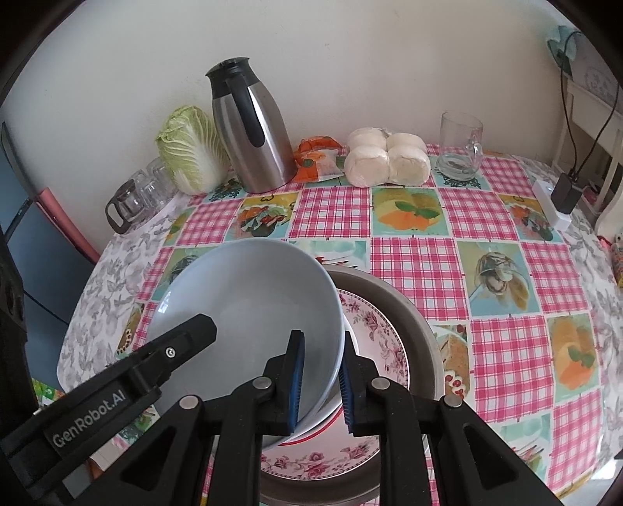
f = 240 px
So is the spot at (155,360) further from the camera than 40 millimetres, would you say? Answer yes or no. yes
Camera-to-spot at (310,210) range? Answer in a sentence. That's 383 millimetres.
Does the spot at (162,284) sit beyond the 200 millimetres mark from the camera? Answer yes or no. yes
i need the depth for the spot at (295,338)
Tell me briefly. Around 109 millimetres.
Between the spot at (197,389) and the spot at (206,93), how much farther out is the latter? Tell me briefly. Around 299 millimetres, I think.
Is the spot at (492,420) in excess of 300 millimetres from the lens? Answer yes or no. no
